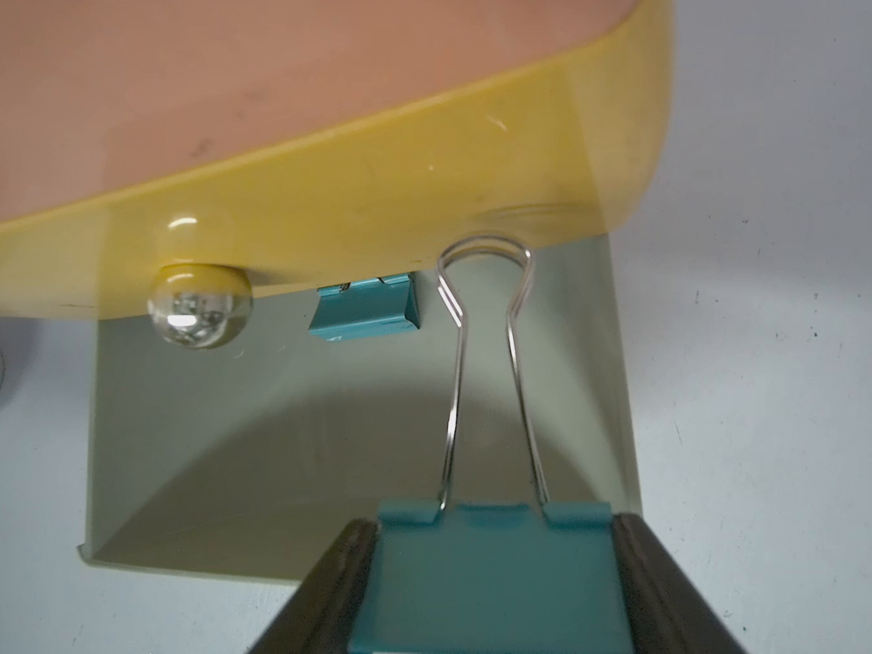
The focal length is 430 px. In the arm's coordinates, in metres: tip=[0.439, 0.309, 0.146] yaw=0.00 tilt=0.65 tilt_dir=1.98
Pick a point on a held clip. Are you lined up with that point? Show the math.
Held clip: at (493, 576)
Spot straight below the gripper: (471, 529)
Gap right in the image ≈ 0.008 m
Gap up in the image ≈ 0.000 m
Image right, in the arm's axes = (cos(yaw), sin(yaw)) = (cos(0.00), sin(0.00)) = (1.000, 0.000)
Image up, in the arm's axes = (-sin(yaw), cos(yaw)) = (0.000, 1.000)
Move = gap right * image right + gap up * image up = 0.008 * (1.000, 0.000) + 0.000 * (0.000, 1.000) = (0.008, 0.000) m
Goal = tip + move = (0.439, 0.309) + (0.008, 0.000) = (0.447, 0.309) m
Distance to move = sqrt(0.008^2 + 0.000^2) = 0.008 m
Lined up (within 0.02 m)? 0.008 < 0.02, so yes
